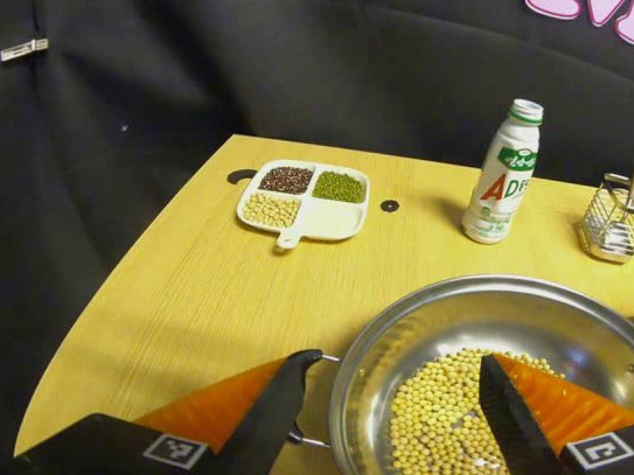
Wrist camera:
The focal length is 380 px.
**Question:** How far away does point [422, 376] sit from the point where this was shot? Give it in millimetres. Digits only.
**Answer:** 301

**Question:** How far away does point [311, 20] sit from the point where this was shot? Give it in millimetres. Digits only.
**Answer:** 510

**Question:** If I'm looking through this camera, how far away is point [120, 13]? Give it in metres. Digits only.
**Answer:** 0.482

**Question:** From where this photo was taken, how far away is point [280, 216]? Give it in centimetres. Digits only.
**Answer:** 45.1

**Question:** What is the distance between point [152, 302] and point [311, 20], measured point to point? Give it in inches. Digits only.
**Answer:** 20.4

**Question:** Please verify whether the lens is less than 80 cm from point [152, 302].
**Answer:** yes

